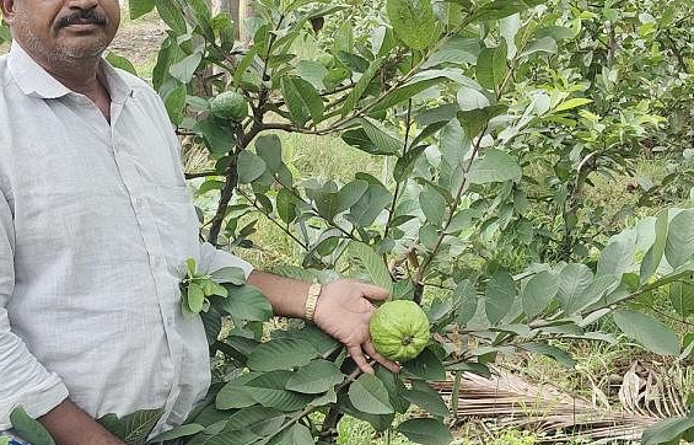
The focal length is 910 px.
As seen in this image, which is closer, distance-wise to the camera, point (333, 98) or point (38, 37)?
point (38, 37)

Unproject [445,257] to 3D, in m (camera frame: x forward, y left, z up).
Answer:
(2.02, -0.22, -0.08)

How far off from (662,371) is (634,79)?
103cm

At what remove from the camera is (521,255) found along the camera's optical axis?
2.85 m

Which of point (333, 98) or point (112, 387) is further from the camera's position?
point (333, 98)

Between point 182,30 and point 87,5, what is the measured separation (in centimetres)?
19

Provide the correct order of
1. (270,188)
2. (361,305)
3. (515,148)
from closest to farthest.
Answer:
1. (361,305)
2. (270,188)
3. (515,148)

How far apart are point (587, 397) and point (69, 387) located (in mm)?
2102

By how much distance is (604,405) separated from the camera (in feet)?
9.44

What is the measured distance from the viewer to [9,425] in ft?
4.09

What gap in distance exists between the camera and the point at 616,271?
1.16 m

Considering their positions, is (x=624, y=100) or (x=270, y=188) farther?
(x=624, y=100)

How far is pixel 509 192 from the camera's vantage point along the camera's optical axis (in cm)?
230

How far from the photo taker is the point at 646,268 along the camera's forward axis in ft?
3.63

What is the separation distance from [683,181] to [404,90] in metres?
2.46

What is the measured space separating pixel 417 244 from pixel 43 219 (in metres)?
0.62

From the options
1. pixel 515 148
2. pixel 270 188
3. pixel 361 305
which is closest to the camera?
pixel 361 305

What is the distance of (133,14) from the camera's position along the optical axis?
146cm

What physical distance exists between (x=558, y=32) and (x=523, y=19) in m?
0.07

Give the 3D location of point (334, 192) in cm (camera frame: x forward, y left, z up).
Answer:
(149, 2, 5)

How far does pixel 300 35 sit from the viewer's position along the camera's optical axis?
1.51m

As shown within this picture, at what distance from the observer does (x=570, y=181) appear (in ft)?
9.95

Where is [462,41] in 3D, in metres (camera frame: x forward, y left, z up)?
(1.30, -0.17, 0.26)
